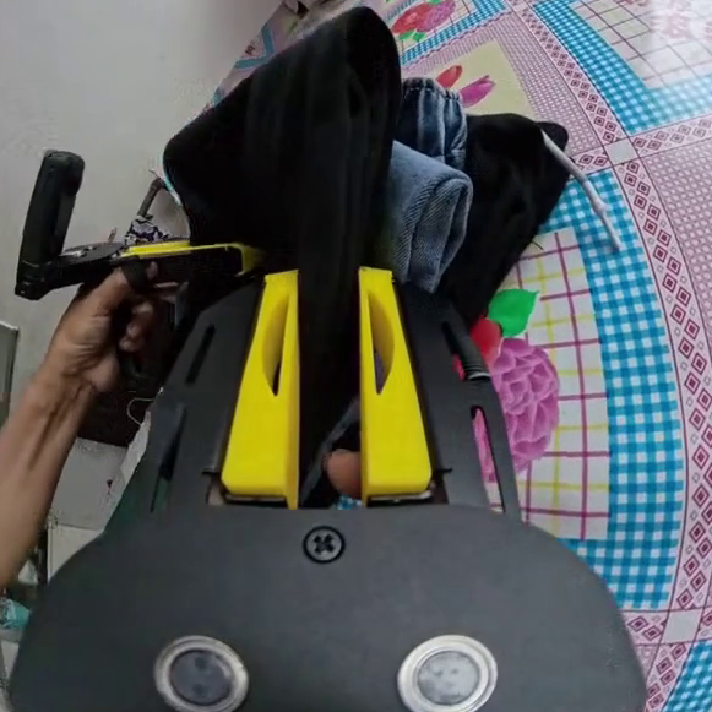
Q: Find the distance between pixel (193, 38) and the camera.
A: I'd say 0.779 metres.
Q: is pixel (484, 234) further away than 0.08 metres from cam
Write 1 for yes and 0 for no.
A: 1
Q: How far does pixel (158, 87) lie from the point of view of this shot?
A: 0.864 metres or so.
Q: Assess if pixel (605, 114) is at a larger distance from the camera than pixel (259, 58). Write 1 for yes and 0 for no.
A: 0
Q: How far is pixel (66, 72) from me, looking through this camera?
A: 0.624 metres or so.
